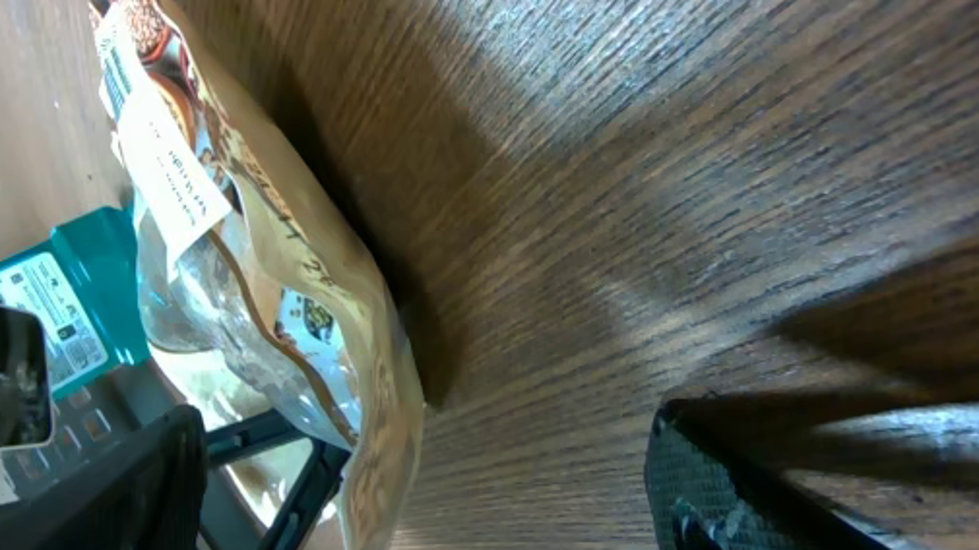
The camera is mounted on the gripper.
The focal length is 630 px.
TCP advance needed to reach the white label @ (189,206) (mm): 43
lateral gap from the fingertips to the white label @ (189,206) (mm; use signs: + is right): -49
Wrist-cam up/down from the gripper's centerline toward the white label @ (189,206): up
